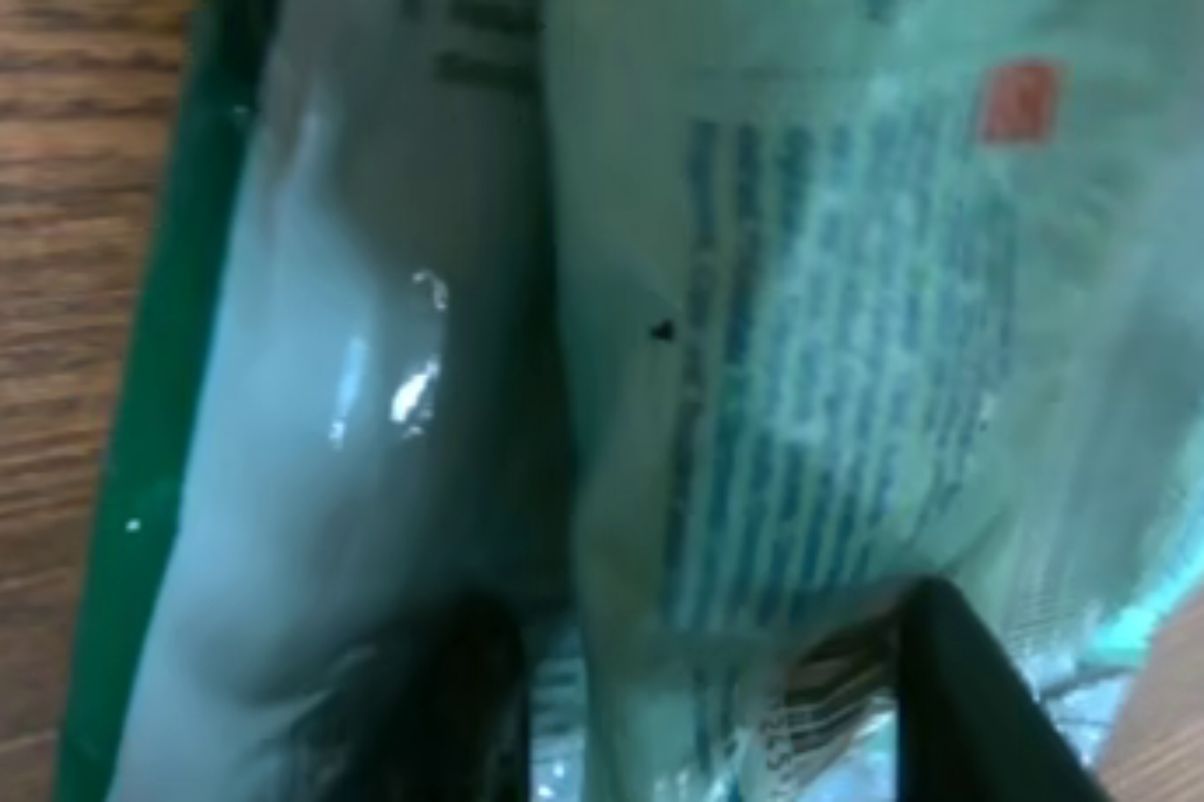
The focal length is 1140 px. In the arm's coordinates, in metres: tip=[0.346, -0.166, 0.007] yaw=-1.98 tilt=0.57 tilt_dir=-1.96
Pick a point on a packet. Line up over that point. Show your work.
Packet: pixel (337, 443)
Where the gripper would land: (729, 653)
Gap right in the picture ~ -0.025 m
Gap up in the picture ~ 0.021 m
Picture right, in the arm's axes = (cos(yaw), sin(yaw)) = (cos(-1.98), sin(-1.98)) = (-0.398, -0.917)
Picture up, in the arm's axes = (-sin(yaw), cos(yaw)) = (0.917, -0.398)
Move = gap right * picture right + gap up * picture up = -0.025 * (-0.398, -0.917) + 0.021 * (0.917, -0.398) = (0.029, 0.015) m
New position = tip + move = (0.346, -0.166) + (0.029, 0.015) = (0.375, -0.151) m
Distance to move = sqrt(0.029**2 + 0.015**2) = 0.033 m
Lined up before moving (within 0.02 m)? 0.033 >= 0.02, so no
